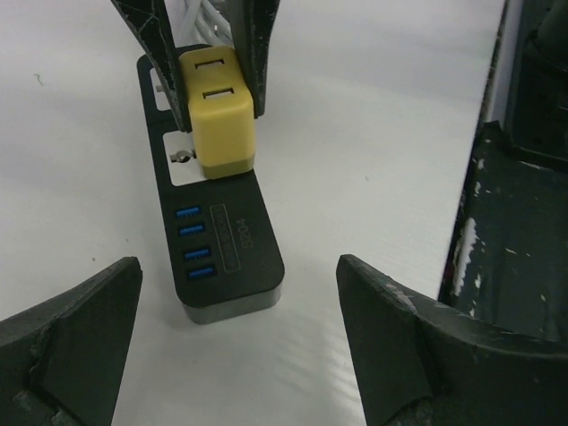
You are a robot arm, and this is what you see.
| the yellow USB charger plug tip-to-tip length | 2 inches |
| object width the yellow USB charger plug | 1 inch |
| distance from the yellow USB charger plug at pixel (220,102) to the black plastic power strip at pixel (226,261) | 3 inches |
